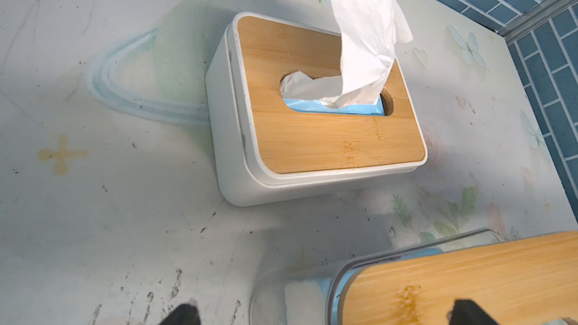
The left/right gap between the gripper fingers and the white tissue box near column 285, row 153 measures 3 centimeters to the left.
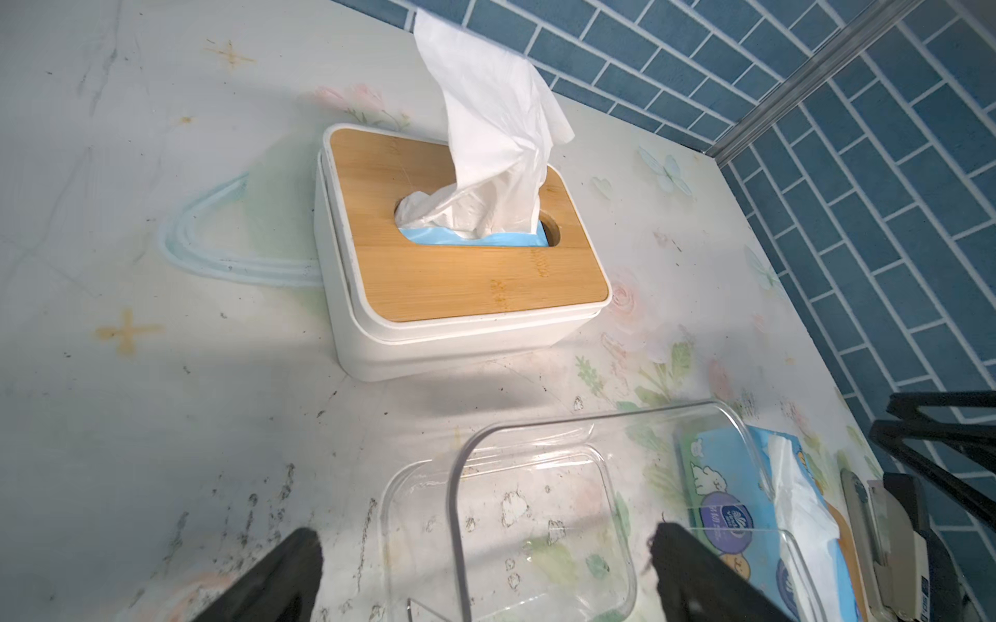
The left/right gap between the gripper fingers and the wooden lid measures 3 centimeters to the left.
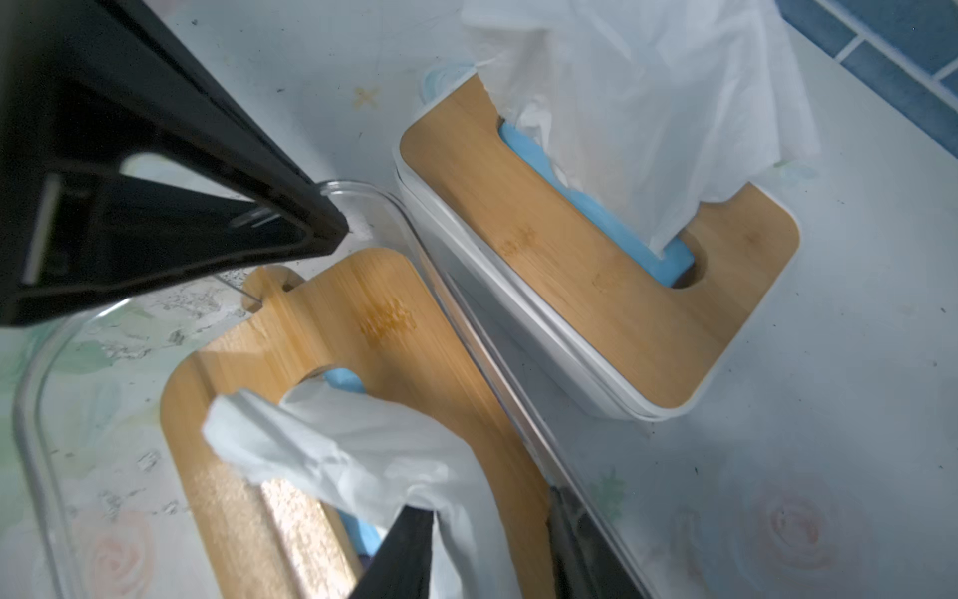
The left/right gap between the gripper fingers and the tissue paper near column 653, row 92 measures 5 centimeters to the right.
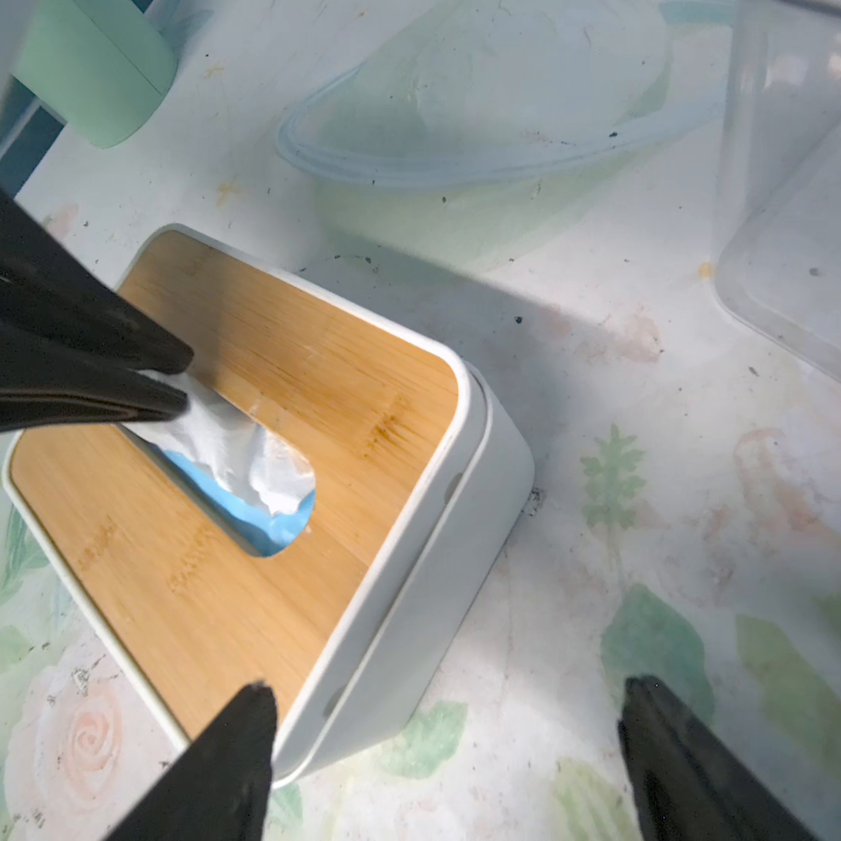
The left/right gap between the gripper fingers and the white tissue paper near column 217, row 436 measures 7 centimeters to the left.
